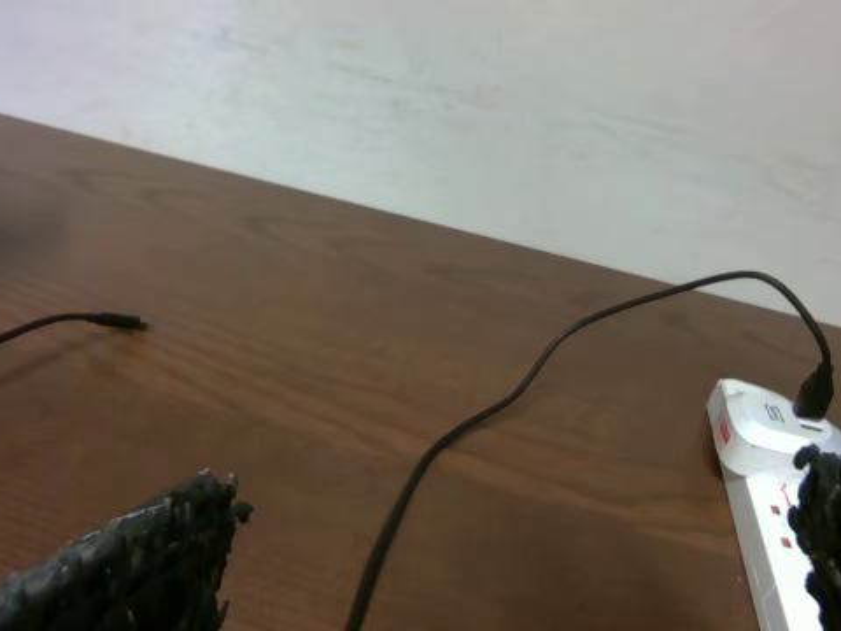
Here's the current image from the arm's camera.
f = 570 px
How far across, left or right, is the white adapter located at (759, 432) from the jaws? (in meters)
right 0.149
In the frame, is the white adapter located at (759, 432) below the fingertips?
no
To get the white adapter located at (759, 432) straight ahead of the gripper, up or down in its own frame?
down
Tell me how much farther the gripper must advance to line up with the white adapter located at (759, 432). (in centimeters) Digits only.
19.8
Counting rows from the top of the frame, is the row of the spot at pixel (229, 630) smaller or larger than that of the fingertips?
larger
